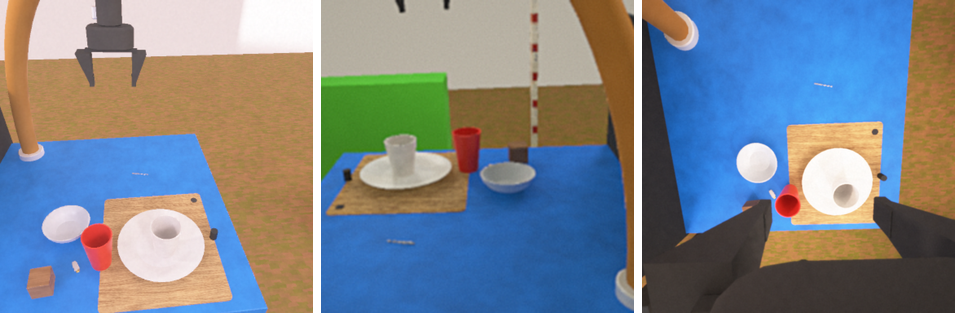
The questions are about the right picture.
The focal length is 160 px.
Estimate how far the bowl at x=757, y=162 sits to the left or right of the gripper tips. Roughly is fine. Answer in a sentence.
With respect to the gripper tips, the lateral displacement of the bowl at x=757, y=162 is 15 cm to the left.
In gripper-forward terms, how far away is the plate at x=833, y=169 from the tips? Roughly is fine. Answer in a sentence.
To be level with the plate at x=833, y=169, the gripper must still advance 40 cm.
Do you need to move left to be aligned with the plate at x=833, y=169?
No.
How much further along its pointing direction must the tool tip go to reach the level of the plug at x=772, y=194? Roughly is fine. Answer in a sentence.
Along the tool axis, the plug at x=772, y=194 sits beyond the tool tip by 40 cm.
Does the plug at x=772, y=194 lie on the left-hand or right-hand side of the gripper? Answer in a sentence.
Relative to the gripper, the plug at x=772, y=194 is on the left.
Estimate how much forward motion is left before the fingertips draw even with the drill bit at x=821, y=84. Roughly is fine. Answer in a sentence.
Only counting the approach direction, the drill bit at x=821, y=84 is forward of the fingertip plane by 39 cm.
